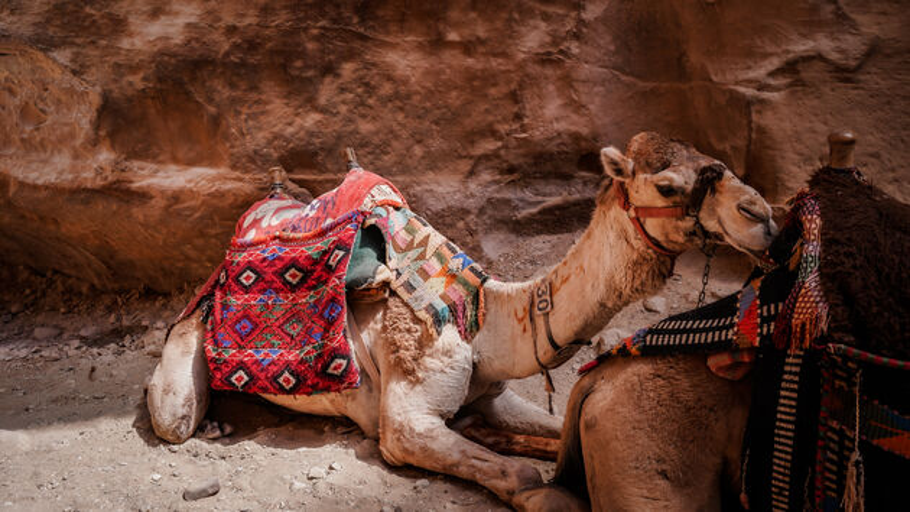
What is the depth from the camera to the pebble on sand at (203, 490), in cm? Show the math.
Edge pixels: (182, 496), (220, 486)
Real size across the view ≈ 15.7 cm
Apparent size = √((220 − 182)² + (496 − 486)²) = 39 px
Focal length ≈ 630 px
Distance = focal length × real size / apparent size = 630 × 15.7 / 39 = 253.6 cm
